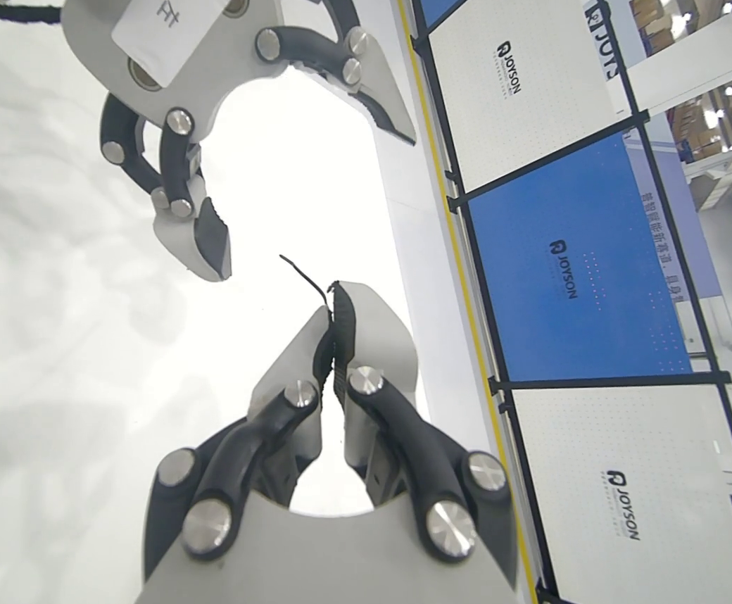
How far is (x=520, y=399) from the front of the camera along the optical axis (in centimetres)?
223.7

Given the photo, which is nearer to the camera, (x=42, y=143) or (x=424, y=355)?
(x=42, y=143)

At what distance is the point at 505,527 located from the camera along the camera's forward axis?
62mm

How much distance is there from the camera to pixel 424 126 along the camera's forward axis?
240.3cm

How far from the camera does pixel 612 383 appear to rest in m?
1.933

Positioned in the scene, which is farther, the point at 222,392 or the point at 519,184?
the point at 519,184

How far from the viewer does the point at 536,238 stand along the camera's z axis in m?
2.190

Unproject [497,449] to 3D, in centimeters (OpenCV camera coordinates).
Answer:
(89.5, 99.9, 220.9)

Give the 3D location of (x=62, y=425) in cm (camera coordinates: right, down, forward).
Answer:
(-21.4, 8.7, 20.1)

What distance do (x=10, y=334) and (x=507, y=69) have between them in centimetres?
289.7

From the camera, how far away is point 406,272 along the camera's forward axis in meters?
1.840

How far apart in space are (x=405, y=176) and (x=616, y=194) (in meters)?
1.186

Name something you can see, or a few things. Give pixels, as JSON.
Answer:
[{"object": "thin black zip tie", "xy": [303, 275]}]

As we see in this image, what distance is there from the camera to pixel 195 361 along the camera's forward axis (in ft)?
0.927

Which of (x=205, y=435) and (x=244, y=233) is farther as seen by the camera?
(x=244, y=233)

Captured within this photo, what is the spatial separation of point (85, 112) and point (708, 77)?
273.0 cm

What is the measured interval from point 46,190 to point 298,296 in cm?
25.2

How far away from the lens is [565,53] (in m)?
2.080
